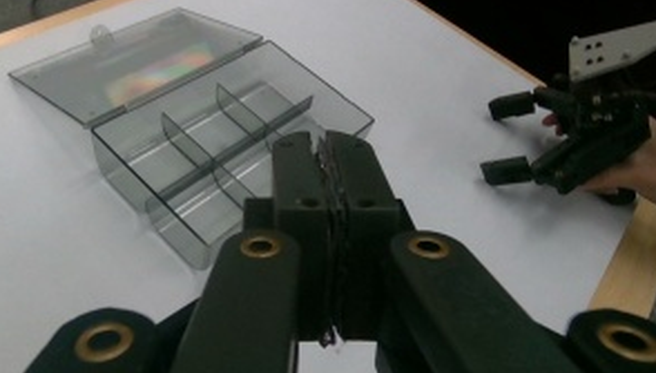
Of the pair pixel (378, 253) and pixel (389, 83), the one farther out is pixel (389, 83).
Of pixel (418, 74) and pixel (500, 269), the one sitting further away is pixel (418, 74).
The camera sees pixel (74, 39) at a depth of 0.427 metres.
In terms of distance to the camera, between pixel (460, 190) and pixel (233, 280) the larger belongs to pixel (460, 190).
A string stretched from pixel (418, 74) to pixel (74, 39) would measure 0.347 metres.
Measured in 3D, the distance from pixel (233, 280) to pixel (389, 83) is 0.465 metres.
